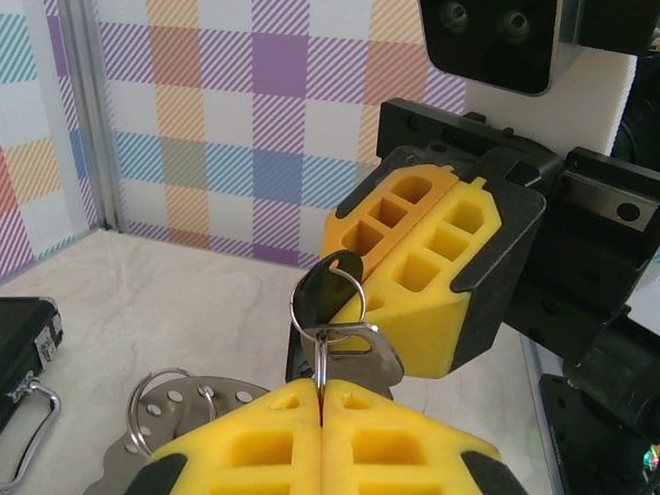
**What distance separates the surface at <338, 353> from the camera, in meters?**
~0.116m.

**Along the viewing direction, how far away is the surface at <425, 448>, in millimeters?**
~66mm.

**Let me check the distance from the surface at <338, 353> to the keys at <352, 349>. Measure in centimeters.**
~0.4cm.

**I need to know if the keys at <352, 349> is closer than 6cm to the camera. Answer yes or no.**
No.

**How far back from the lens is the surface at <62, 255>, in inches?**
~26.8in.

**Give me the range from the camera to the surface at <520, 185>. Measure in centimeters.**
~12.8cm.

